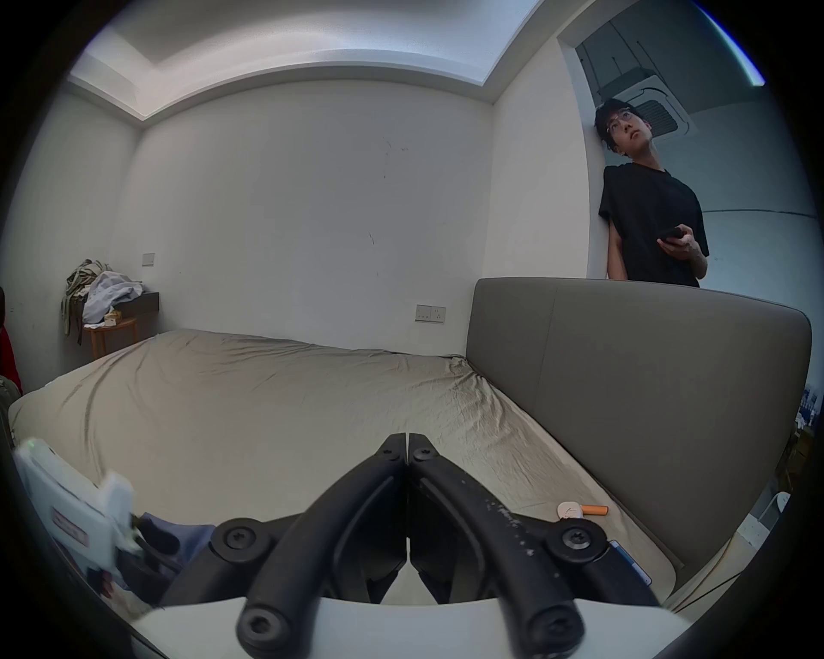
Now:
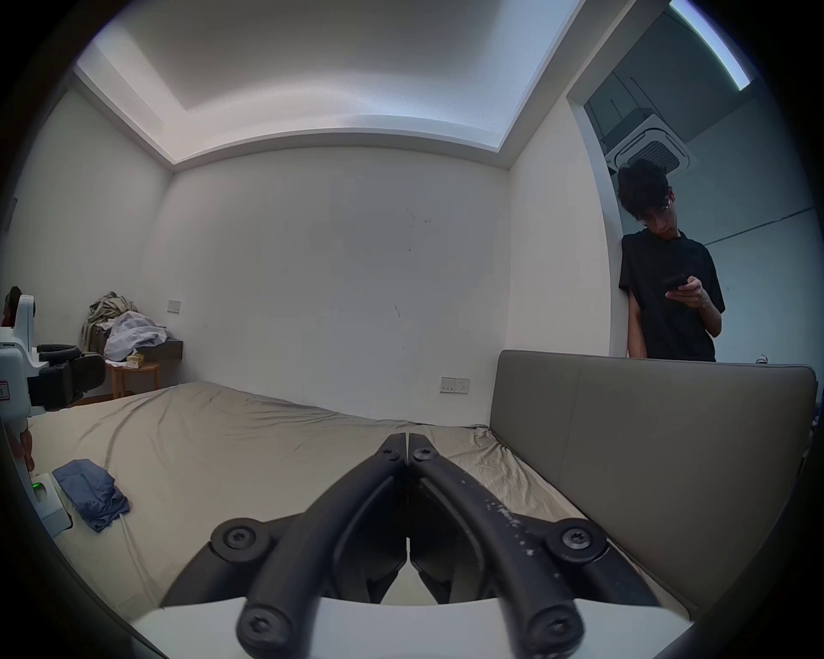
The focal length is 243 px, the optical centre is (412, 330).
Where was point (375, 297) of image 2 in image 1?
[348, 225]
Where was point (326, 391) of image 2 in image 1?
[301, 323]
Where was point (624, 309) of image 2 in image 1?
[603, 236]
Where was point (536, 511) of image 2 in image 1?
[509, 437]
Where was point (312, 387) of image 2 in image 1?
[287, 320]
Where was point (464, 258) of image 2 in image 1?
[442, 186]
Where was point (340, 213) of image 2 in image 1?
[313, 144]
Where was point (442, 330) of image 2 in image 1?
[418, 257]
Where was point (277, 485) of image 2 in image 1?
[248, 413]
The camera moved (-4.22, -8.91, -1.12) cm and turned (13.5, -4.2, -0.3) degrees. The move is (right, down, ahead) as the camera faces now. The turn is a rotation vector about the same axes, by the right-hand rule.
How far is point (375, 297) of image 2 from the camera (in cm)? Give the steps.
In image 1: (348, 225)
Lens distortion: too large to triangulate
Depth ~ 140.0 cm
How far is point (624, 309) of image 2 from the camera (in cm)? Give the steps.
In image 1: (603, 236)
Lens distortion: too large to triangulate
Depth ~ 62.0 cm
